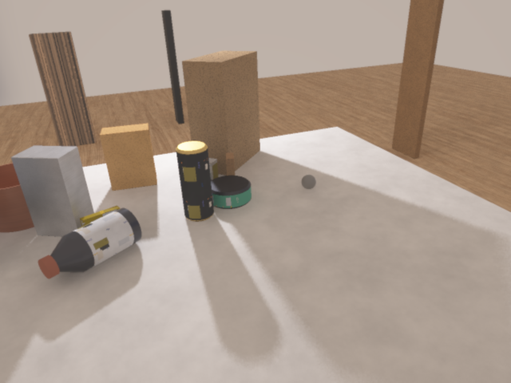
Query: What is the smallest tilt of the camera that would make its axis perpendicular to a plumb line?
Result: ~26 deg
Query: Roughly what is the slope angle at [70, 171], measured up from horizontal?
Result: ~90 deg
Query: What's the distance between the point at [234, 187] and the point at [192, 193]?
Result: ~9.5cm
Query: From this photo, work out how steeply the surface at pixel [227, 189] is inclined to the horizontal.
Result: ~2 deg
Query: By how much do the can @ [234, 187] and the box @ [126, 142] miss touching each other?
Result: ~13.7cm
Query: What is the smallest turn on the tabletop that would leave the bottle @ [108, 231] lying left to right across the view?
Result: ~53 deg
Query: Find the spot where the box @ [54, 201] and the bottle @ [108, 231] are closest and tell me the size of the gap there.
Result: ~5.1cm
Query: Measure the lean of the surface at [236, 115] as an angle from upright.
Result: ~0 deg
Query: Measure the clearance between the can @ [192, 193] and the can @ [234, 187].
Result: ~0.9cm
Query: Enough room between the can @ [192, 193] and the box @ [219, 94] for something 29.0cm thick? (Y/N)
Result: N
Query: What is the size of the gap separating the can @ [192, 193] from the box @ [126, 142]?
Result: ~14.9cm
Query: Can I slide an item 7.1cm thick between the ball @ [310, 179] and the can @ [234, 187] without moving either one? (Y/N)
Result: Y
